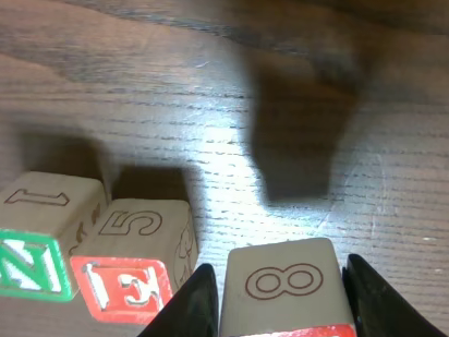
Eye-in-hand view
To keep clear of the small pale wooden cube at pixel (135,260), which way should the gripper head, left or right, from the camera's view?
Right.

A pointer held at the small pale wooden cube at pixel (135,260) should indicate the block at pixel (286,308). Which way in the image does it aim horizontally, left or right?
Right.

